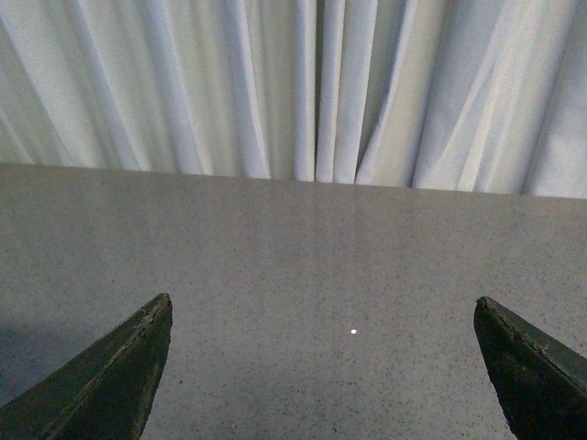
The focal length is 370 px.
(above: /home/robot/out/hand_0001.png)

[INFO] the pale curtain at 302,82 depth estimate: 578 mm
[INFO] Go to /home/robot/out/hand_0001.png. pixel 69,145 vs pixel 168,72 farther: pixel 69,145
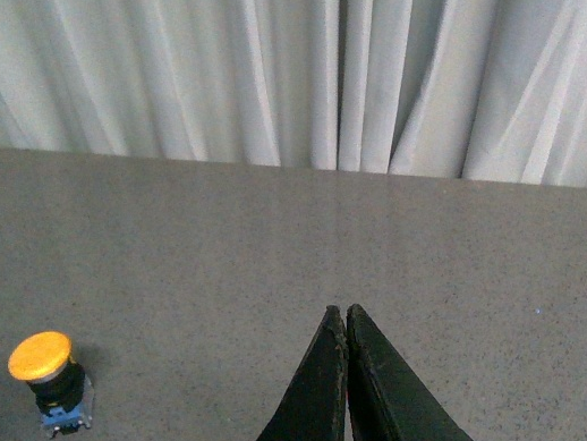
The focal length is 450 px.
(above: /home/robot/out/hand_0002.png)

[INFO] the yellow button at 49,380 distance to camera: 295 mm
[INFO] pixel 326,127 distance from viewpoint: 617 mm
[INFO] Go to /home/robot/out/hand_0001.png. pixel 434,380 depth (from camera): 330 mm
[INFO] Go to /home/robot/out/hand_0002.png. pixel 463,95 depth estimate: 559 mm
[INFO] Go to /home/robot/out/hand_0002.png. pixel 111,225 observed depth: 560 mm
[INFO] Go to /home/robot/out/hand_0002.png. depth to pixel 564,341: 372 mm
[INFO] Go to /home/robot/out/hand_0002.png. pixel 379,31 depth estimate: 514 mm
